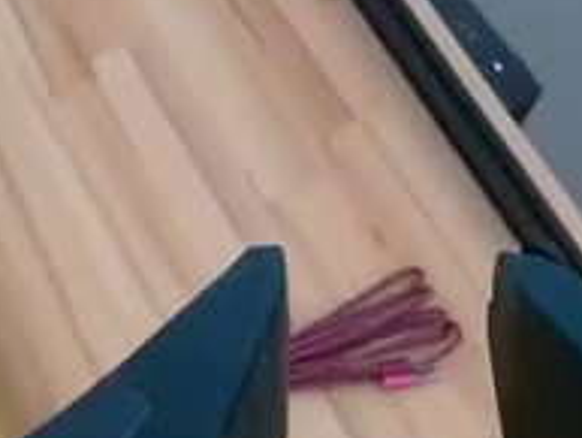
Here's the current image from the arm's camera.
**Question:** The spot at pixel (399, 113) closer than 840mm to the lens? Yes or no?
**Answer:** yes

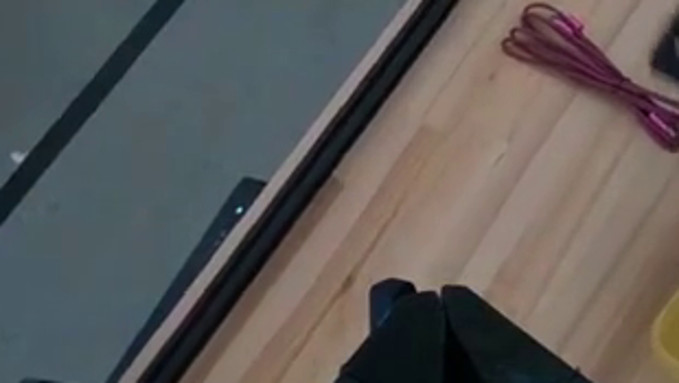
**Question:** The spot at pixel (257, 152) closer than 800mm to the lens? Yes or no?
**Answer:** no

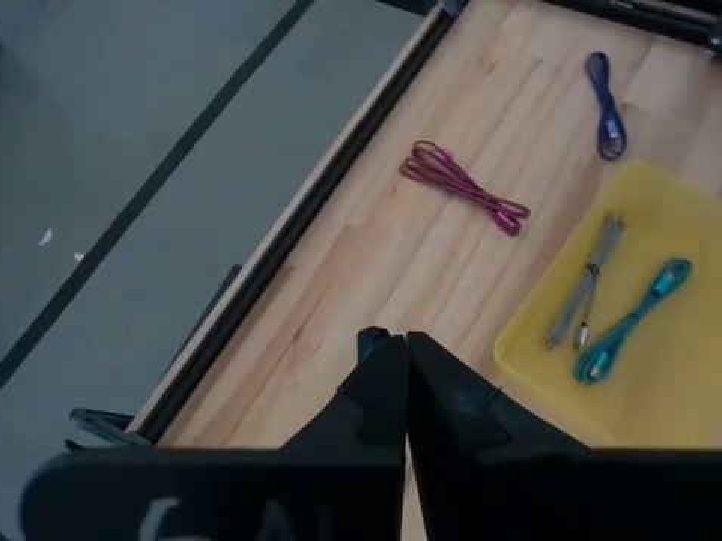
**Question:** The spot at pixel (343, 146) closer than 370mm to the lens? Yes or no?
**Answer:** no

